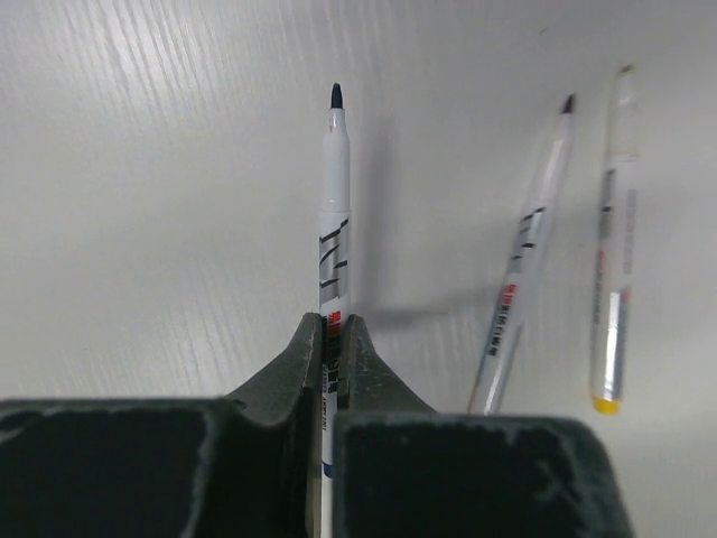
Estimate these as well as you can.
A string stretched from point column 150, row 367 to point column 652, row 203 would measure 0.202 m.
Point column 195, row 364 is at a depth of 0.176 m.
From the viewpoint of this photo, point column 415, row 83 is 0.147 m away.
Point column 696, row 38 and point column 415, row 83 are 0.093 m apart.
